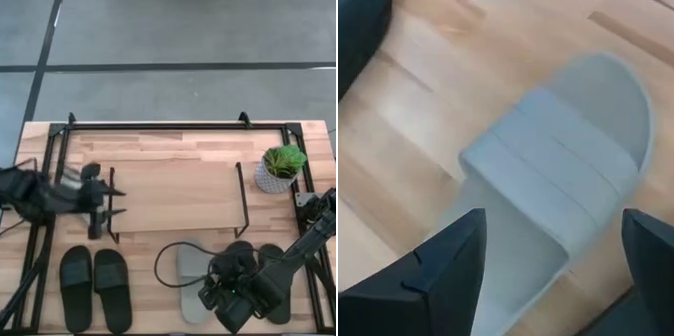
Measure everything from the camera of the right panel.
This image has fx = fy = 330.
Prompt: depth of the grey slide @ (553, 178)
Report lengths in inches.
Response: 7.7 inches

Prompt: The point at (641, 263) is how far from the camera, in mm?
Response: 89 millimeters

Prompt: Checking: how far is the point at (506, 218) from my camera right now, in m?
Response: 0.239 meters

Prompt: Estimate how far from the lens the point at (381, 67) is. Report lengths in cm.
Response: 31.8 centimeters

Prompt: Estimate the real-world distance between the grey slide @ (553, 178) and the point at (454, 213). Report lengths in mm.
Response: 102 millimeters

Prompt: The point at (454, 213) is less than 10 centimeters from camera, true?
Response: no

